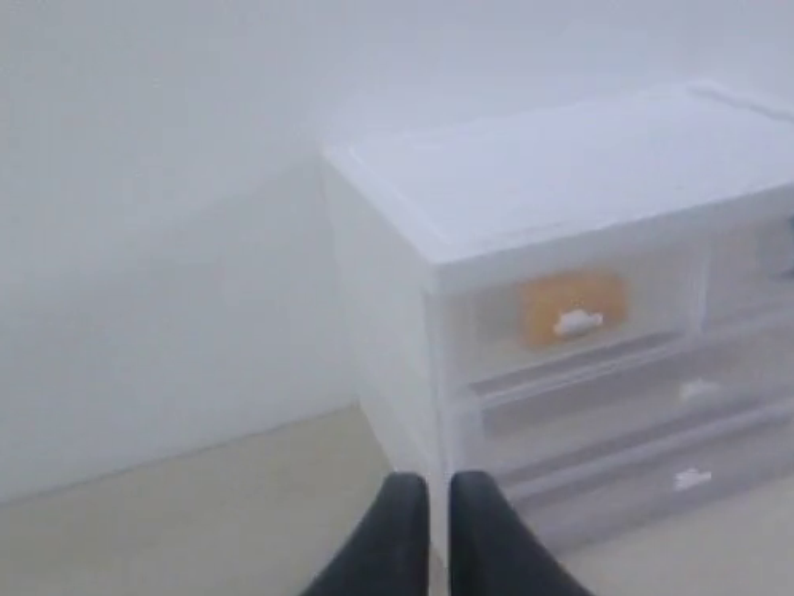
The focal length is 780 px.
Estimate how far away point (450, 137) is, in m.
0.60
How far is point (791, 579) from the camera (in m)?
0.51
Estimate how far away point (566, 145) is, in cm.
55.5
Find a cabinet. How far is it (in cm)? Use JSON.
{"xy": [635, 160], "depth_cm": 51.6}
